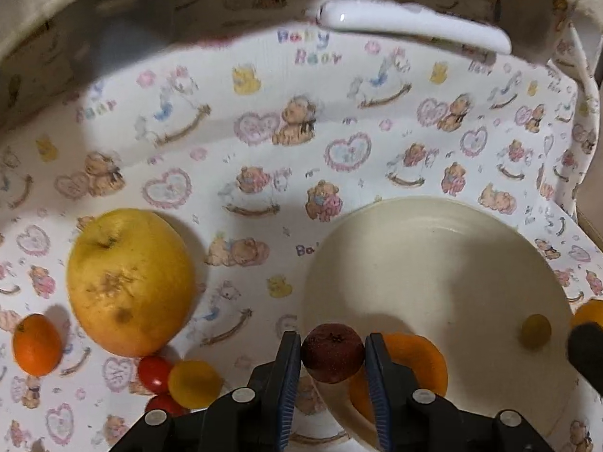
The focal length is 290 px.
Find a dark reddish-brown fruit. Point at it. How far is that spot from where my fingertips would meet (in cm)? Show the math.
Where the fingertips would meet: at (328, 340), depth ~ 13.1 cm
Dark reddish-brown fruit: at (332, 350), depth ~ 11.8 cm
Forward = object depth - fingertip depth = 11.8 - 13.1 = -1.3 cm
Right of the fingertips ~ 0.1 cm
Down from the fingertips ~ 0.1 cm
Straight-line distance = sqrt(forward**2 + right**2 + down**2) = sqrt((-1.3)**2 + 0.1**2 + 0.1**2) = 1.3 cm
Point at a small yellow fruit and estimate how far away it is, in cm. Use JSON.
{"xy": [194, 384], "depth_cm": 13.6}
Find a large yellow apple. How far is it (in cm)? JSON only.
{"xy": [130, 274], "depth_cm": 12.2}
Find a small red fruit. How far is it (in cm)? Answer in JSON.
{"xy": [154, 369], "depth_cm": 14.1}
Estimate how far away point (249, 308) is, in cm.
18.9
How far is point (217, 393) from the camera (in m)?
0.145
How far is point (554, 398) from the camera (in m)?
0.132
